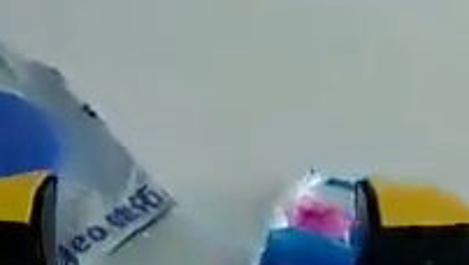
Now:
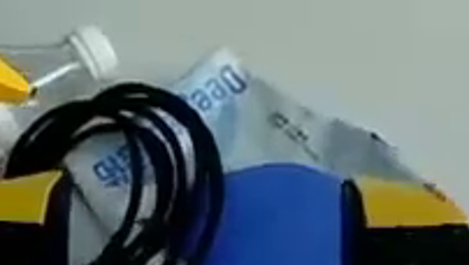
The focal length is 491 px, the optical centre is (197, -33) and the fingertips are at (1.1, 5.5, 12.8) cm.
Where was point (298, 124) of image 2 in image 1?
[11, 65]
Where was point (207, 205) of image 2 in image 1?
out of view
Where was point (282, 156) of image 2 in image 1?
out of view
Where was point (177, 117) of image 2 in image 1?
out of view
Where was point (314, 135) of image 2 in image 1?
[19, 72]
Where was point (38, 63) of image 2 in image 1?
out of view
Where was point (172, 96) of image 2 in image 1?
out of view
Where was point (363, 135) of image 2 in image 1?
[48, 71]
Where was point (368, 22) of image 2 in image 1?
out of view
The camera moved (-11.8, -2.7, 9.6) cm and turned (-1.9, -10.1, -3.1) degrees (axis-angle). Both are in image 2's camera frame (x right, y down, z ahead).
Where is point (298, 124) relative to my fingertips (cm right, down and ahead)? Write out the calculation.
Same point in image 1: (11, 65)
Lens distortion: too large to triangulate
Depth by eye: about 22.5 cm
Right of the camera: about 4.9 cm
Down from the camera: about 7.5 cm
Offset = (right, down, depth) - fingertips = (4.9, 7.5, 22.5) - (1.1, 5.5, 12.8) = (3.8, 2.0, 9.7) cm
Between the fingers? no
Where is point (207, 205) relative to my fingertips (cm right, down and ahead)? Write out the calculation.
Same point in image 1: out of view, so can't triangulate
Depth by eye: about 18.4 cm
Right of the camera: about 0.4 cm
Down from the camera: about 9.7 cm
Offset = (right, down, depth) - fingertips = (0.4, 9.7, 18.4) - (1.1, 5.5, 12.8) = (-0.7, 4.2, 5.6) cm
Between the fingers? no
